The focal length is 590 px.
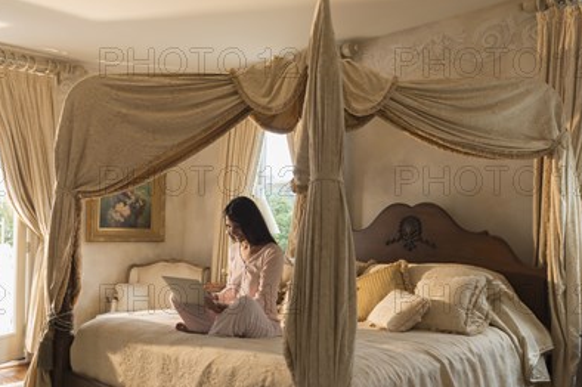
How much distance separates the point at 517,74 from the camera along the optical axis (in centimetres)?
431

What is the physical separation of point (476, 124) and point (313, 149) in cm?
123

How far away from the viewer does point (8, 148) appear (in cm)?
517

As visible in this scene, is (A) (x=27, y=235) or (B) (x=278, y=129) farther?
(A) (x=27, y=235)

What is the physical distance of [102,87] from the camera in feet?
8.99

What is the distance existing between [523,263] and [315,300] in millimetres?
2338

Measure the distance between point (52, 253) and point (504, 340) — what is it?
8.26ft

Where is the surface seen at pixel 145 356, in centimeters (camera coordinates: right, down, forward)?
(-74, 83, 289)

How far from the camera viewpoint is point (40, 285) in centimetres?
522

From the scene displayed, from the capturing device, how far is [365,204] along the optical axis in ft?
16.6

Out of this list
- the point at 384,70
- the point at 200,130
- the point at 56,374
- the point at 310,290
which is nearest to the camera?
the point at 310,290

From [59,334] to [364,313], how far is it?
6.11ft

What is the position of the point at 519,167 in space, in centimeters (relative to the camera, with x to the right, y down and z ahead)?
(159, -18, 427)

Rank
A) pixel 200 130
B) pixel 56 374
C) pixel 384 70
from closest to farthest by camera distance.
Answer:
pixel 200 130, pixel 56 374, pixel 384 70

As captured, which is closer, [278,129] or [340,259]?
[340,259]

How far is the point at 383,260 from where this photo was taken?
456 cm

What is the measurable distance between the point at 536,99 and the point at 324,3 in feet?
5.86

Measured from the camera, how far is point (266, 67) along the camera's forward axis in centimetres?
268

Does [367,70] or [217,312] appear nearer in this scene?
[367,70]

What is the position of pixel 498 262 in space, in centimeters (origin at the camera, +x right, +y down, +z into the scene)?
(138, 46, 404)

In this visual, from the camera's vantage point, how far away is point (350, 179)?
5.18 meters

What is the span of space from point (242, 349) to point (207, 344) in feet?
0.69

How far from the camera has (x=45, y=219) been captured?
212 inches
